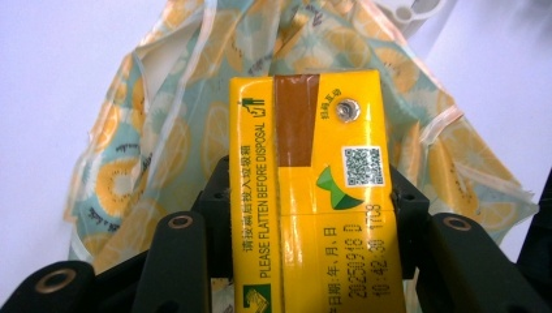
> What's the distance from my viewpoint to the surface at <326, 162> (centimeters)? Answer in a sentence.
The distance from the camera to the surface at <326, 162> is 7.5 cm.
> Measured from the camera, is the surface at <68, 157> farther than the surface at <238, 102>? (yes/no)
Yes
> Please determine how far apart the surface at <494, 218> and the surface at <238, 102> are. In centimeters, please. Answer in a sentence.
The straight-line distance between the surface at <494, 218> and the surface at <238, 102> is 18.6 cm.
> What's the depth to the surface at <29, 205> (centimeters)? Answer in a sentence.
By my estimate, the surface at <29, 205> is 20.8 cm from the camera.
